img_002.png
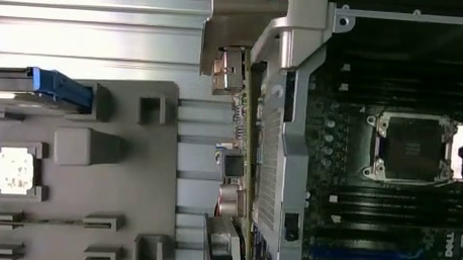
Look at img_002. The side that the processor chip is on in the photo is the left.
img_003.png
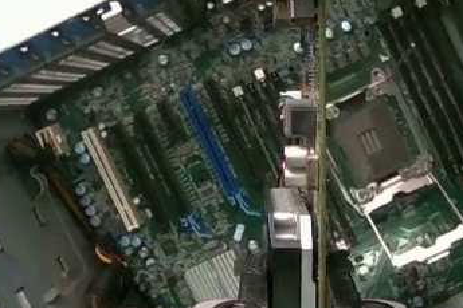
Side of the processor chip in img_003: right.
